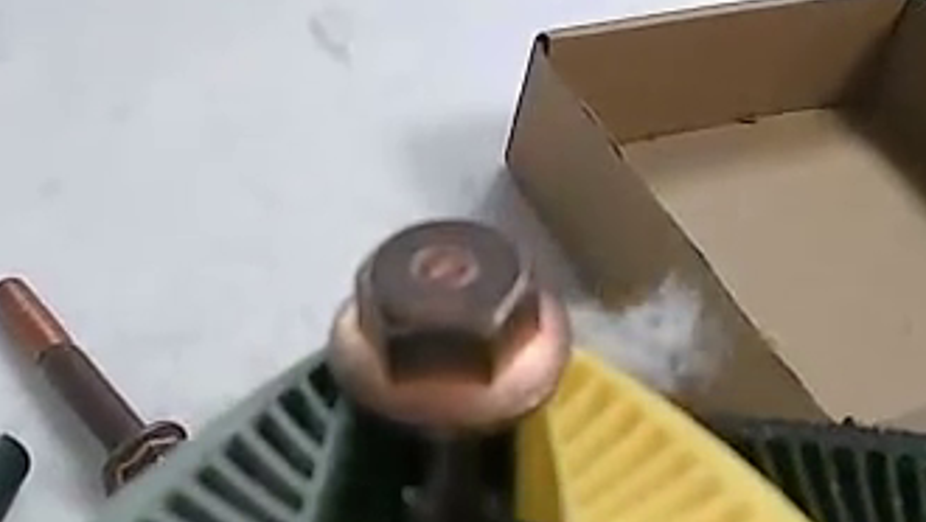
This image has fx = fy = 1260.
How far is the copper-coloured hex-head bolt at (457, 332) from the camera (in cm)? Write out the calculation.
Physical size ≈ 1.8 cm
Endpoints: (358, 285), (558, 380)
Apparent size = √((558 - 358)² + (380 - 285)²) = 221 px
Depth = focal length · physical size / apparent size = 1260 · 1.8 / 221 = 10.3 cm
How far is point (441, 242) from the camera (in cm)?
10.5
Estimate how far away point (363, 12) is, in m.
0.433
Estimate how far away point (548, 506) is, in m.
0.100
